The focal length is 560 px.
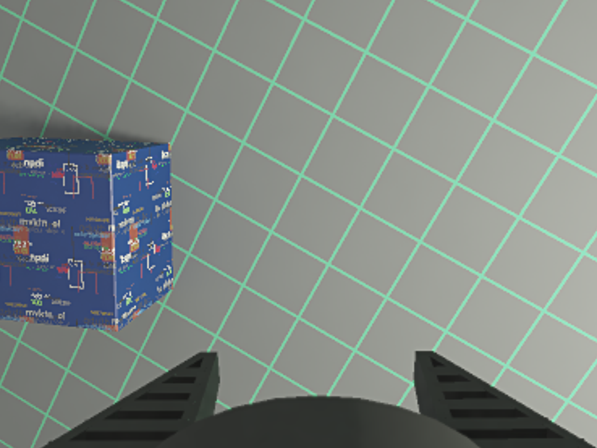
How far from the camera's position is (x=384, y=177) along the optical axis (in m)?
0.338

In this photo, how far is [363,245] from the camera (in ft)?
1.148

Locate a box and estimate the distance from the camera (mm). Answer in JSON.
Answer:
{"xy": [54, 228], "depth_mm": 309}

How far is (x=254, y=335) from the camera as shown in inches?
14.93

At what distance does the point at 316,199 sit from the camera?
0.350 metres

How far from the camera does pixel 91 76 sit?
0.363 meters

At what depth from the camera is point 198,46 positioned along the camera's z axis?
0.344m
